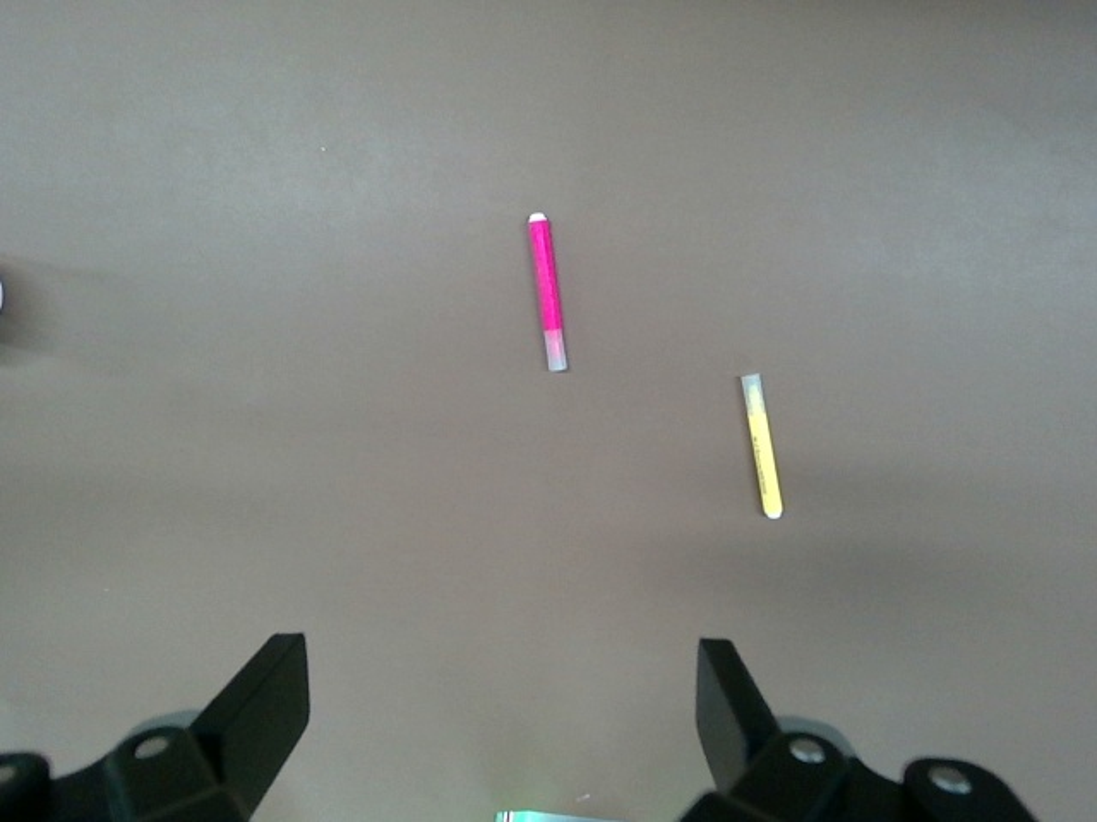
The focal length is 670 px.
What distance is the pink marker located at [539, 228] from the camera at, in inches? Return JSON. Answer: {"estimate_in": 21.9}
